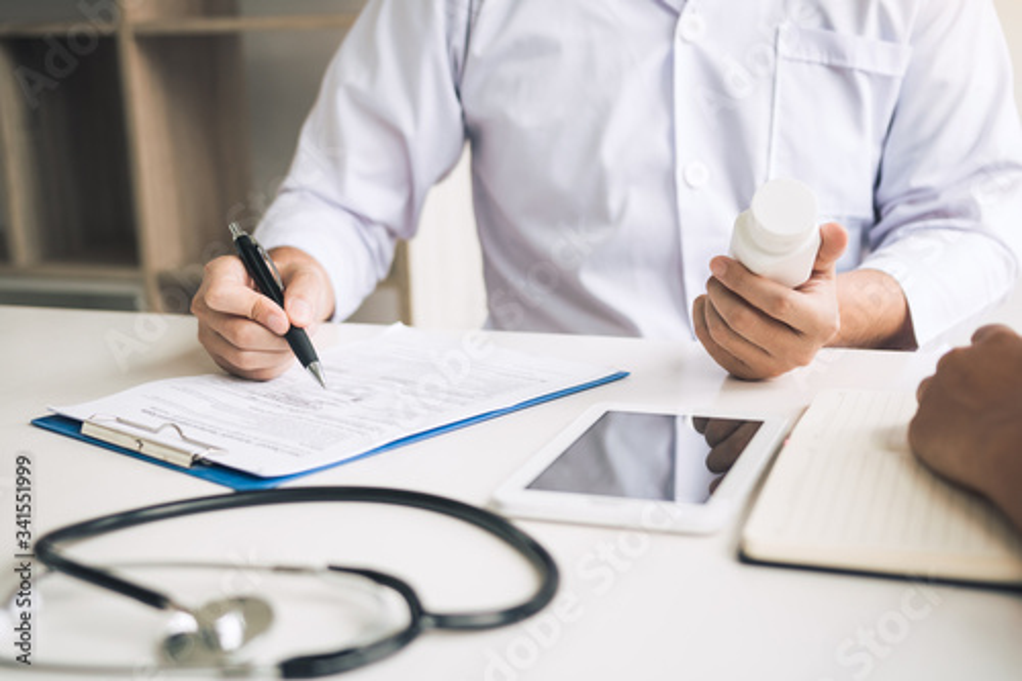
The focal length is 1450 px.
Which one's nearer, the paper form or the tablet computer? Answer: The tablet computer
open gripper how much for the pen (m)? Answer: 0.010 m
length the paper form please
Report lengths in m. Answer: 0.355 m
